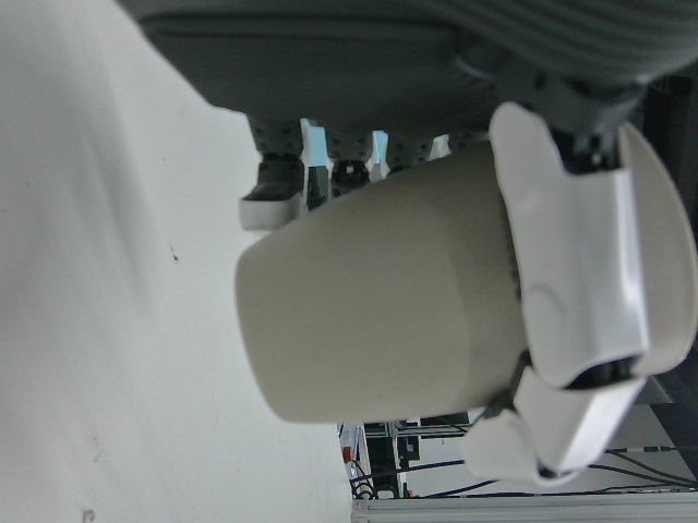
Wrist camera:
what's the real distance the surface at x=314, y=228 to the surface at x=360, y=155
Answer:
About 0.050 m.
Could you tell me how far apart the surface at x=279, y=288 and the surface at x=191, y=206 really are?
Answer:
About 0.218 m.
how far past the surface at x=279, y=288 is the surface at x=334, y=432, depth-wise
Answer:
About 0.580 m.
